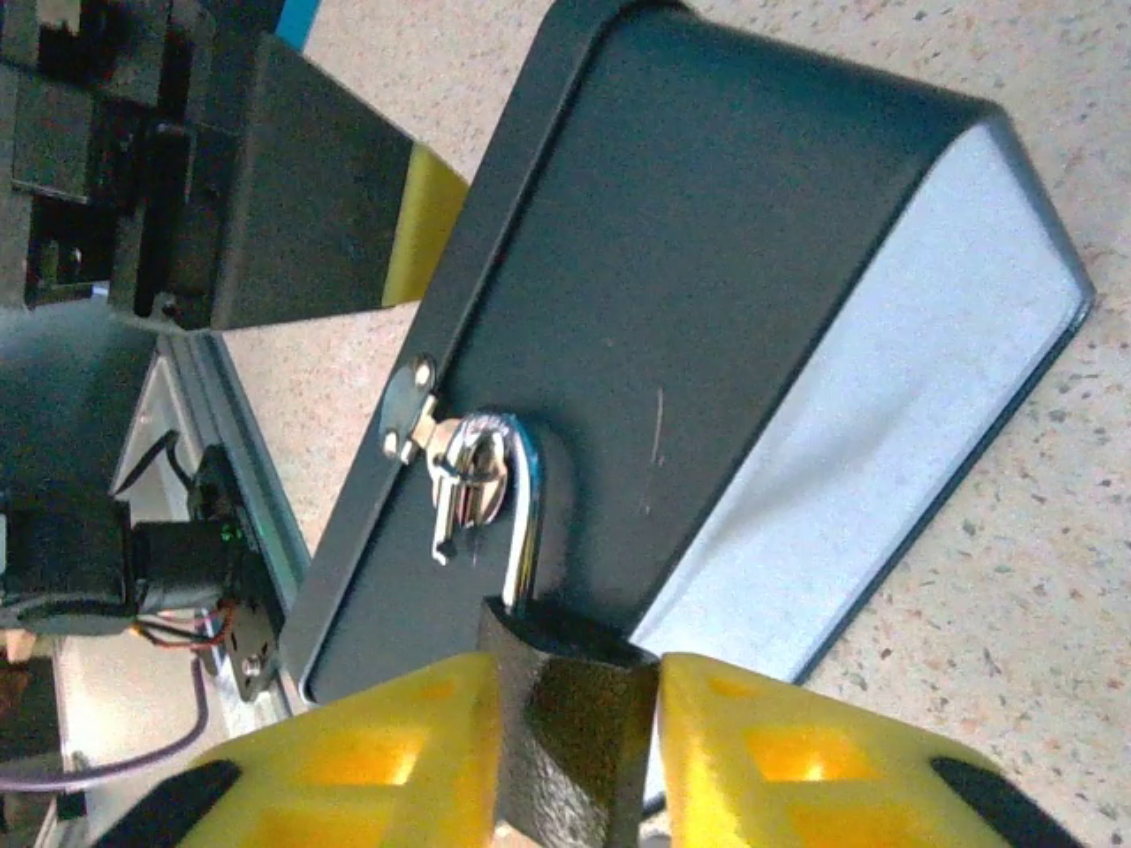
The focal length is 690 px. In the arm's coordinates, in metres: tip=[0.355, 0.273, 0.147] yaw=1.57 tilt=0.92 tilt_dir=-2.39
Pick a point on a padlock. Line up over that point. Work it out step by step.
Padlock: at (576, 707)
Going straight down, the gripper lands at: (578, 687)
Gap right in the picture ≈ 0.004 m
Gap up in the picture ≈ -0.001 m
Picture right, in the arm's axes = (cos(yaw), sin(yaw)) = (cos(1.57), sin(1.57)) = (0.001, 1.000)
Picture up, in the arm's axes = (-sin(yaw), cos(yaw)) = (-1.000, 0.001)
Move = gap right × picture right + gap up × picture up = 0.004 × (0.001, 1.000) + (-0.001) × (-1.000, 0.001) = (0.001, 0.004) m
Goal = tip + move = (0.355, 0.273) + (0.001, 0.004) = (0.356, 0.277) m
Distance to move = √(0.001² + 0.004²) = 0.004 m
Lined up to begin with (within 0.02 m)? 0.004 < 0.02, so yes
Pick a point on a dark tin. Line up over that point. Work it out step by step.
Dark tin: at (743, 299)
Going straight down, the gripper lands at: (578, 687)
Gap right in the picture ≈ 0.023 m
Gap up in the picture ≈ 0.051 m
Picture right, in the arm's axes = (cos(yaw), sin(yaw)) = (cos(1.57), sin(1.57)) = (0.001, 1.000)
Picture up, in the arm's axes = (-sin(yaw), cos(yaw)) = (-1.000, 0.001)
Move = gap right × picture right + gap up × picture up = 0.023 × (0.001, 1.000) + 0.051 × (-1.000, 0.001) = (-0.051, 0.023) m
Goal = tip + move = (0.355, 0.273) + (-0.051, 0.023) = (0.304, 0.296) m
Distance to move = √((-0.051)² + 0.023²) = 0.056 m
Lined up to begin with (within 0.02 m)? 0.056 ≥ 0.02, so no
